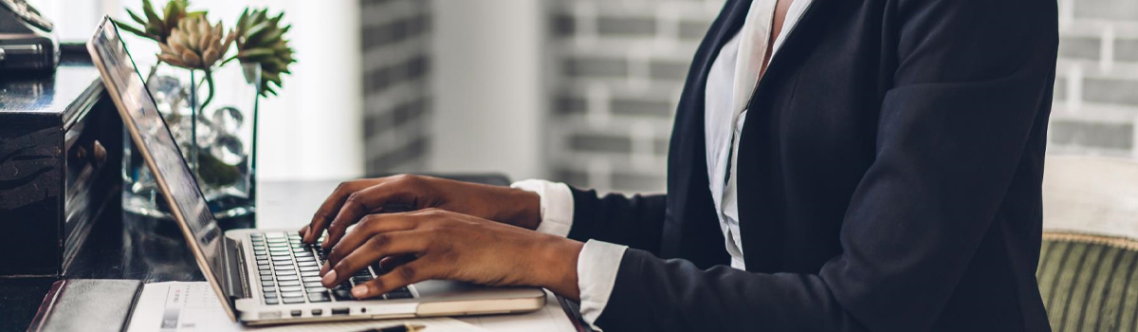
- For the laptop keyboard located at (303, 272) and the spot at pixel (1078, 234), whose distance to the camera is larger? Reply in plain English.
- That's the spot at pixel (1078, 234).
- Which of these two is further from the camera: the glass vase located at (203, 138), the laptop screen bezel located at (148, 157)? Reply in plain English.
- The glass vase is farther.
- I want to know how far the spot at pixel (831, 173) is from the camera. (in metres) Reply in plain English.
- Somewhere near 1.37 meters.
